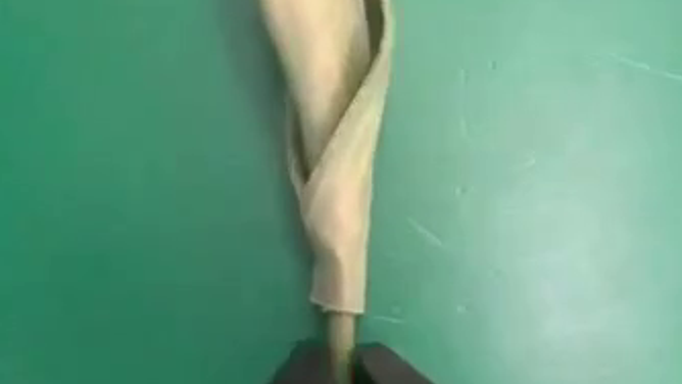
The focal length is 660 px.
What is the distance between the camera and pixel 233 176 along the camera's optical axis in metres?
0.097

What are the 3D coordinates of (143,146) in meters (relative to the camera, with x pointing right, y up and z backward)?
(-0.029, 0.007, -0.098)

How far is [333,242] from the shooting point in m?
0.091

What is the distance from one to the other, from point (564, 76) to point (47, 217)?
78mm

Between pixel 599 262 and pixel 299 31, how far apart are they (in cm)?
5.2

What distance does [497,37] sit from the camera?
0.099 metres

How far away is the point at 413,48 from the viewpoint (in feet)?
0.326

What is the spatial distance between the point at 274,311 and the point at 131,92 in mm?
39

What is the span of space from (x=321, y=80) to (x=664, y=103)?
1.88 inches

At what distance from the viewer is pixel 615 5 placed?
0.327 ft

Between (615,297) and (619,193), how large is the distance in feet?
0.047

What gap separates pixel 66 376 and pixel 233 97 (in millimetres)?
48

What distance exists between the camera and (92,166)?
0.319ft

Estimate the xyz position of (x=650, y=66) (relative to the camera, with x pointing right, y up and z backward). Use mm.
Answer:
(43, 17, -98)

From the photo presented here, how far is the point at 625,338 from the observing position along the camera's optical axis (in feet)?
0.302

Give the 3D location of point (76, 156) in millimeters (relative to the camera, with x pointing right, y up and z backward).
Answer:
(-40, 5, -97)

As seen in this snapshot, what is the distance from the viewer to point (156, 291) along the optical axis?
94mm

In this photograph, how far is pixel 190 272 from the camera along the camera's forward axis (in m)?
0.094
